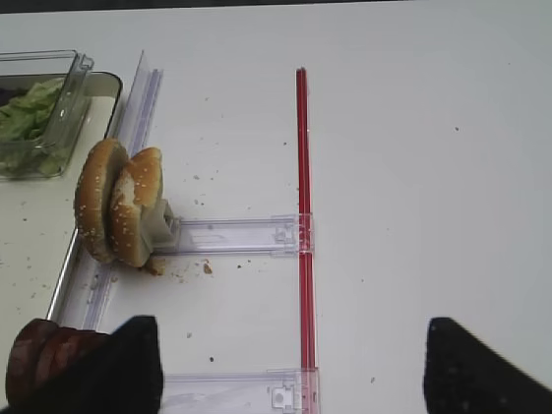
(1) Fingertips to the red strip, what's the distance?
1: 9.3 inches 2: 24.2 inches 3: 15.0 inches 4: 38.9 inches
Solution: 1: 9.3 inches
